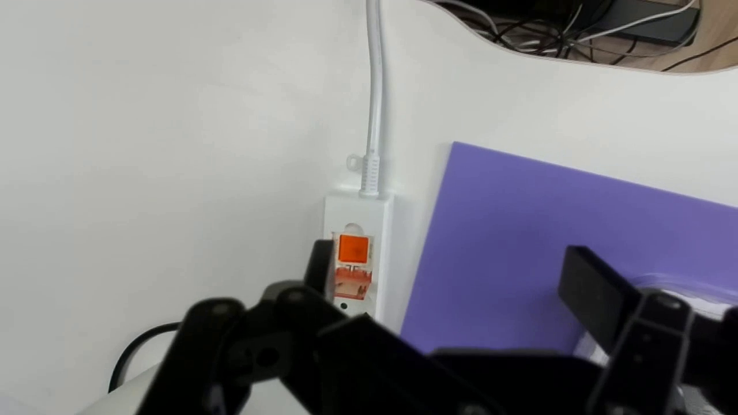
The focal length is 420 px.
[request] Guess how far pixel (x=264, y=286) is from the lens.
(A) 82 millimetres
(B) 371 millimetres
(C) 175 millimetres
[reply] B
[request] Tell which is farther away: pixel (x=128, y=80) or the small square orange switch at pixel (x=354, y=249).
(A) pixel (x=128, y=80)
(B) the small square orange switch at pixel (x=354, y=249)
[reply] A
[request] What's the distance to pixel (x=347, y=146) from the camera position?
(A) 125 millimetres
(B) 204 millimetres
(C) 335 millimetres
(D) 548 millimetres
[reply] C
